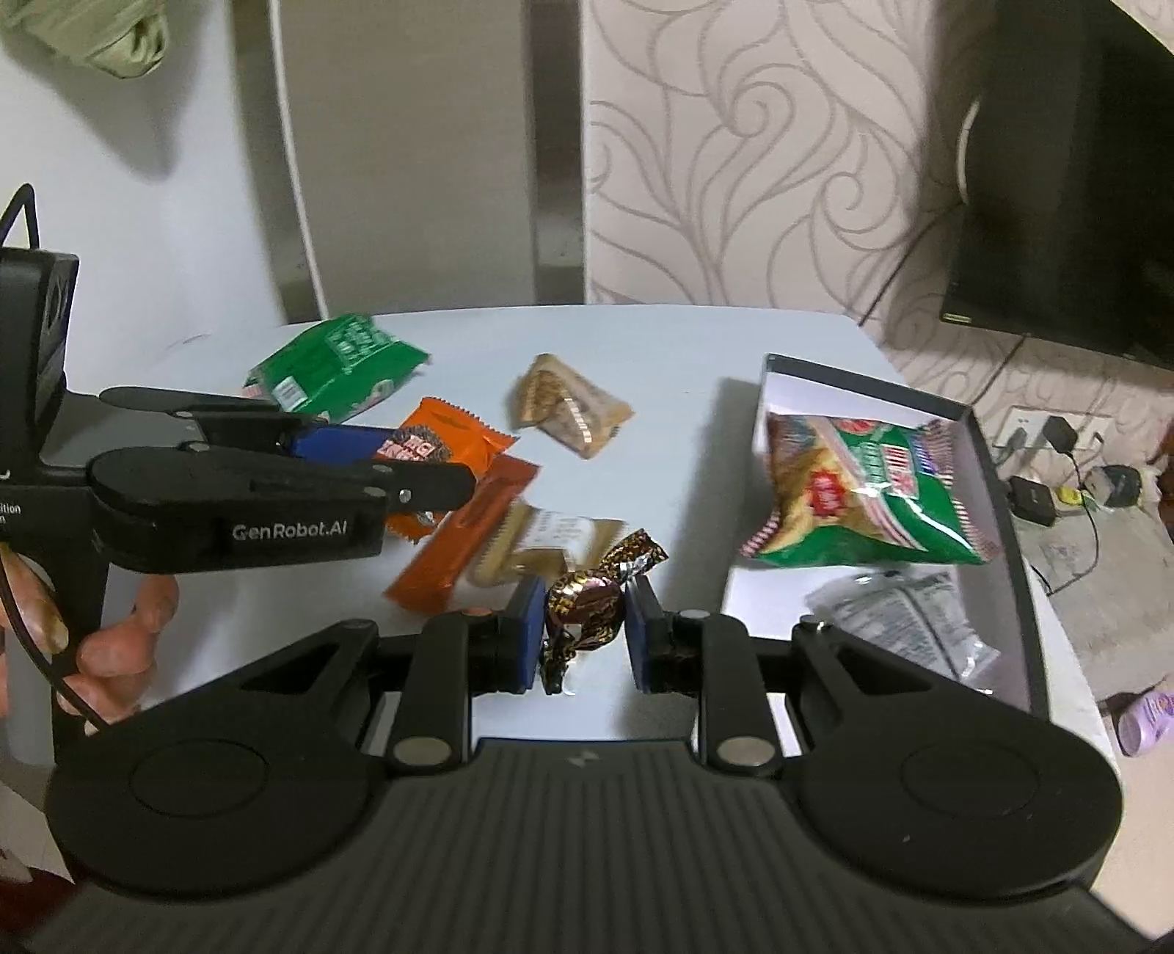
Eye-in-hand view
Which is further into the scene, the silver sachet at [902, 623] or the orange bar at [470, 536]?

The orange bar is further.

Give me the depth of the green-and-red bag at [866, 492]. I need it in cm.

Looks like 23.9 cm.

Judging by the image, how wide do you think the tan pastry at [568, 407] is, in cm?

4.5 cm, roughly.

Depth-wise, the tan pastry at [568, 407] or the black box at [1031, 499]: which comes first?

The nearer one is the tan pastry.

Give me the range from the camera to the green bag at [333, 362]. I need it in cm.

The green bag at [333, 362] sits about 36.0 cm away.

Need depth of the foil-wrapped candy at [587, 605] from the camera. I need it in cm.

13.3 cm.

